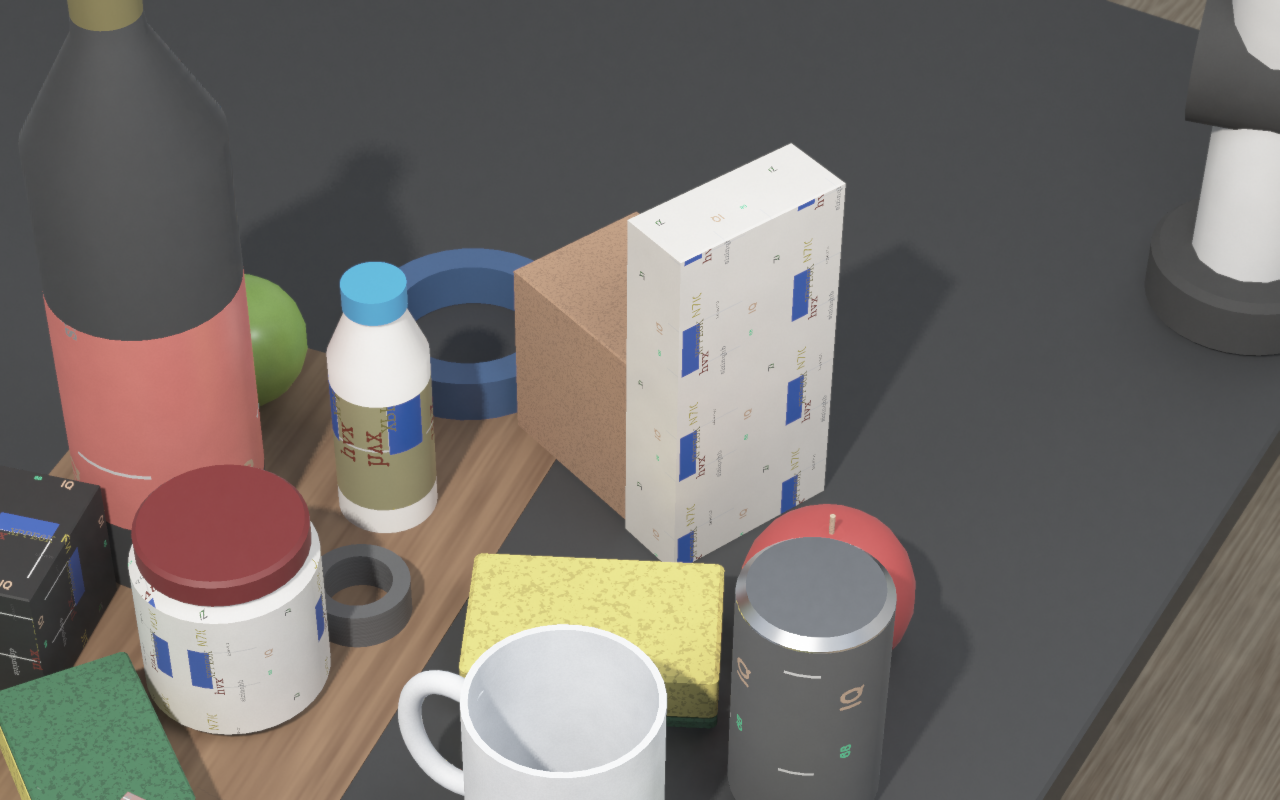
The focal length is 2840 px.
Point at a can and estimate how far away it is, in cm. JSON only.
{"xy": [810, 672], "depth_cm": 114.9}
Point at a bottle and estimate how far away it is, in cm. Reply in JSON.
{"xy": [381, 404], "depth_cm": 130.3}
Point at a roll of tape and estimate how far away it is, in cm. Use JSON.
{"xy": [373, 615], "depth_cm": 129.0}
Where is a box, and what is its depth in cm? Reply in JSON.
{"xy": [730, 353], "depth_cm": 127.3}
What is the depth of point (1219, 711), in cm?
228.5
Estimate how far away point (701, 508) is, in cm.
132.5
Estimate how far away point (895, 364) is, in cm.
145.3
